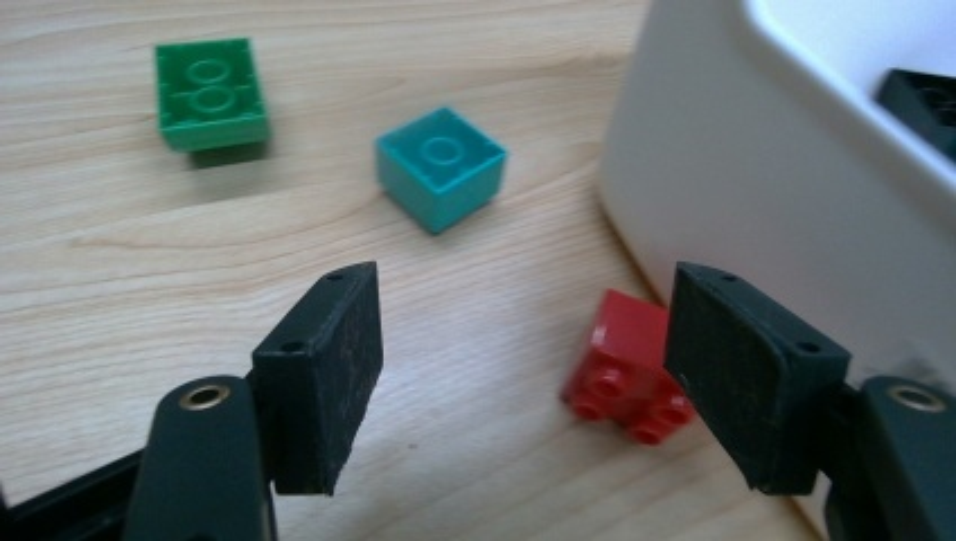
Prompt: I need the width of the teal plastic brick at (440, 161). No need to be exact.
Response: roughly 4 cm

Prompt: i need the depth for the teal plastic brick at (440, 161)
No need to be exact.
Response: roughly 17 cm

